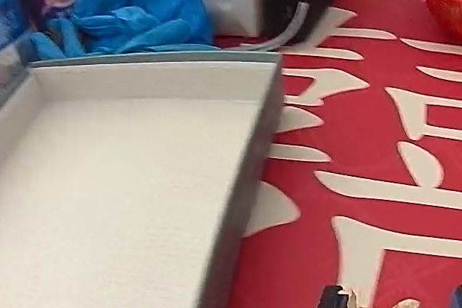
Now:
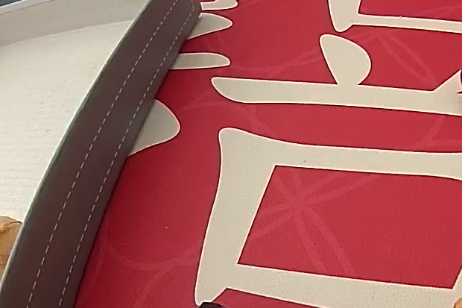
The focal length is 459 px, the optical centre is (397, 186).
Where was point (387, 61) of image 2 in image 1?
[453, 170]
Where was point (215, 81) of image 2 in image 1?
[319, 174]
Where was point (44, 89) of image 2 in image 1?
[150, 158]
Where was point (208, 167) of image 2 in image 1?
[329, 246]
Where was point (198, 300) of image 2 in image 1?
out of view
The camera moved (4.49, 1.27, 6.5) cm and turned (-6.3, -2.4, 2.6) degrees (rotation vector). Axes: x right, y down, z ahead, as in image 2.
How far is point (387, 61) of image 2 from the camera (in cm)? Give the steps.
Match in image 1: (453, 170)
Lens distortion: small
With the camera's turn undone = (453, 170) rotated by (6.3, 2.4, -2.6) degrees = (471, 116)
Shift in x = 471 - 387 = 84 px
Pixels from centre = 471 - 397 = 74 px
Depth = (focal length * move right - pixels from centre * move ahead) / shift = (459 * 4.49 - 74 * 6.5) / 84 = (2060.91 - 481) / 84 = 1579.91 / 84 = 18.8 cm
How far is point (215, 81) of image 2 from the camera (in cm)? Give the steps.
Match in image 1: (319, 174)
Lens distortion: too large to triangulate
Depth ~ 18.1 cm
